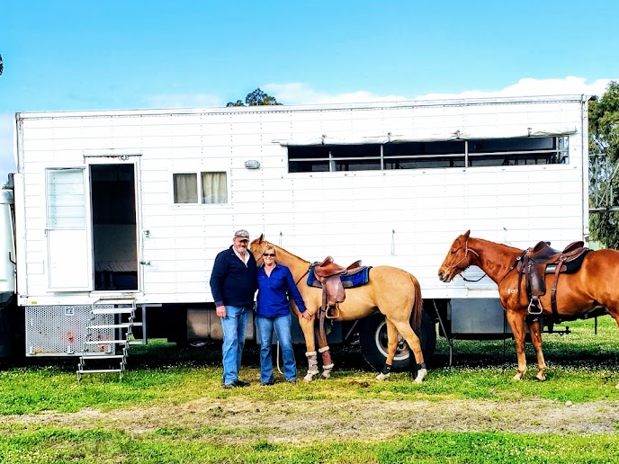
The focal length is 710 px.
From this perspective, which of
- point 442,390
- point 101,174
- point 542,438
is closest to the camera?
point 542,438

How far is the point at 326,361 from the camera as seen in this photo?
8694 mm

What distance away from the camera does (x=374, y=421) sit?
6527mm

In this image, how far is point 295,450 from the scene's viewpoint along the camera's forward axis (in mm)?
5599

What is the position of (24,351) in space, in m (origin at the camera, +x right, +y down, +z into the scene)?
(-3.96, 1.66, 10.10)

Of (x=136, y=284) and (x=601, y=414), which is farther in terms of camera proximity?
(x=136, y=284)

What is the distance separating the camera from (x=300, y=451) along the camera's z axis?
554 cm

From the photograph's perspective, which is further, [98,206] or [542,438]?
[98,206]

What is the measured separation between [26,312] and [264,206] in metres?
3.30

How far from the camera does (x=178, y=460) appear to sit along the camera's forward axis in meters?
5.39

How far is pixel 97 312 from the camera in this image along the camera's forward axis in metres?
8.92

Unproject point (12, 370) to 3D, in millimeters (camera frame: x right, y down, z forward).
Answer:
(-3925, 1837, 9587)

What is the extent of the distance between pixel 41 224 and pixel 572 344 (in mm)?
8336

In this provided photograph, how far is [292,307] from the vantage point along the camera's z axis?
873 cm

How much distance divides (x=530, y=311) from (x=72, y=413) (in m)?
5.08

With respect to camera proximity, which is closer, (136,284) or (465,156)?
(465,156)

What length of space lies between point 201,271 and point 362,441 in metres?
3.83

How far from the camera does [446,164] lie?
9.08 m

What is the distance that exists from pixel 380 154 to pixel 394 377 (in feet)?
9.14

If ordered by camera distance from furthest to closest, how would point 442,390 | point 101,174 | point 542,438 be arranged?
point 101,174 → point 442,390 → point 542,438

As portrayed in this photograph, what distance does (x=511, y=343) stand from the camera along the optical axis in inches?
451

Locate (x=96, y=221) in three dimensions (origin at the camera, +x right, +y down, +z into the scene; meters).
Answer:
(-3.35, -0.16, 11.39)

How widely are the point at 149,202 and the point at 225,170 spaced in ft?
3.42
